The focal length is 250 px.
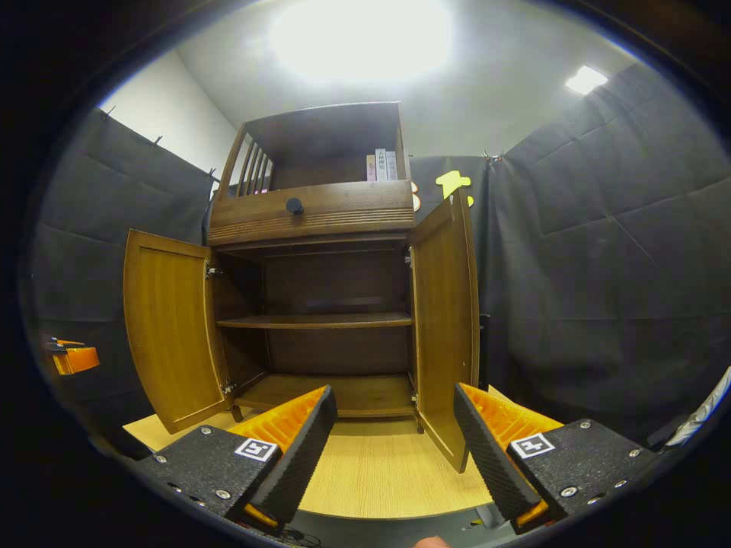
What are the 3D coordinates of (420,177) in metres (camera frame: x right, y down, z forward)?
(0.297, -0.619, 1.254)

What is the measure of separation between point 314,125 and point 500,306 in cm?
117.9

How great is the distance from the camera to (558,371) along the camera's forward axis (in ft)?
1.96

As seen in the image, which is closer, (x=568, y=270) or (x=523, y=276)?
(x=568, y=270)

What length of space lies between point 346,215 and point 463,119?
1.44 m

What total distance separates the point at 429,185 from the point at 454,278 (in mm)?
1105

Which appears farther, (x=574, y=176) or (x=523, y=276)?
(x=523, y=276)

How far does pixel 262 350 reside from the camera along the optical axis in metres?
0.79

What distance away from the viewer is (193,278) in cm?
48.3

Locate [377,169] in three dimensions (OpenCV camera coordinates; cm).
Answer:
(3.3, -42.5, 80.1)

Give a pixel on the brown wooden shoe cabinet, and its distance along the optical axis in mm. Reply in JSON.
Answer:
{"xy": [312, 213], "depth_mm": 556}

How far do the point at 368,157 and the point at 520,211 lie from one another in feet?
2.32

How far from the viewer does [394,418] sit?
2.039 ft

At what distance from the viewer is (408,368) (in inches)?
29.92

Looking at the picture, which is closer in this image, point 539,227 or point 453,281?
point 453,281

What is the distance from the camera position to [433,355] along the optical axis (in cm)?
42.1

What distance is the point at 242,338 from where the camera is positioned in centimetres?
67.4

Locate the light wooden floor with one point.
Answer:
(377,472)

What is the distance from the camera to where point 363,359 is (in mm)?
836
